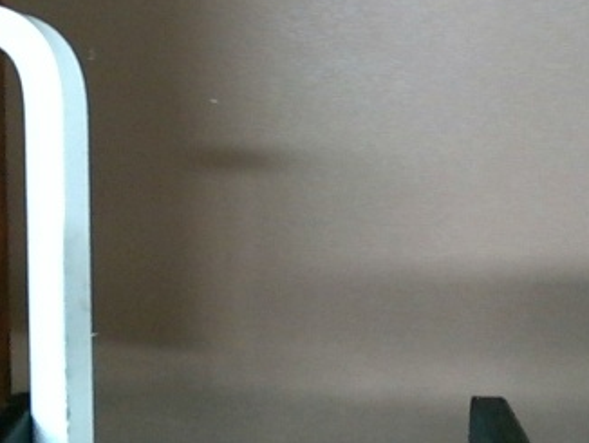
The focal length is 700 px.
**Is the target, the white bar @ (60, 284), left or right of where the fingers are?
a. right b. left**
b

